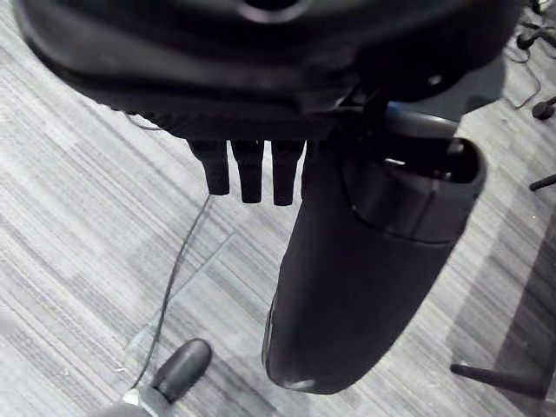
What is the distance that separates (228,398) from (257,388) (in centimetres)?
6.1

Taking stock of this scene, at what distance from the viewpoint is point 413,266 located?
0.07 m

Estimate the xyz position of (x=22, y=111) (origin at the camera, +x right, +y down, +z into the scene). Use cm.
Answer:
(-64.7, -26.1, 62.5)

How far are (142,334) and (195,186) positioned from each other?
1.152 feet

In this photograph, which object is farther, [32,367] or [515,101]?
[515,101]

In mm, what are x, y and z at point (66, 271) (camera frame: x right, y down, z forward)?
(-480, 111, 565)

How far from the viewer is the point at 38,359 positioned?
51.5 cm

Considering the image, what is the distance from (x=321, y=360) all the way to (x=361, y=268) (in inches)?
1.82

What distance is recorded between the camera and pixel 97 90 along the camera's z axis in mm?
51

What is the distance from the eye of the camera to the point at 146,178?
64.3cm

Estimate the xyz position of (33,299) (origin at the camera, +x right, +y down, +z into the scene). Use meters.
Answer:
(-0.531, 0.165, 0.541)

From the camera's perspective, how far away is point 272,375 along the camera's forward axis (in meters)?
0.12

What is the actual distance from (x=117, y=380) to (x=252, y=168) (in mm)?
627

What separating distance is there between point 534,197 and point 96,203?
1315 mm

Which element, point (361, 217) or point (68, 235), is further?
point (68, 235)

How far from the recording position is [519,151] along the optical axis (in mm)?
942

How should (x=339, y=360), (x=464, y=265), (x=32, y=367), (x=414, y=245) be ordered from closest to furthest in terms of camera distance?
(x=414, y=245)
(x=339, y=360)
(x=32, y=367)
(x=464, y=265)

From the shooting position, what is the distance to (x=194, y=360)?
1.797 feet

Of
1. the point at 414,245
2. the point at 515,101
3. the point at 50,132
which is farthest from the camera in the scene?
the point at 515,101

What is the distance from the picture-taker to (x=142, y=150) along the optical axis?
658 millimetres

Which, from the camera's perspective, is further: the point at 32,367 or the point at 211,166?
the point at 32,367

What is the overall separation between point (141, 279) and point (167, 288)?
60 millimetres

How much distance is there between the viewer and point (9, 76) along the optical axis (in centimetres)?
63.8
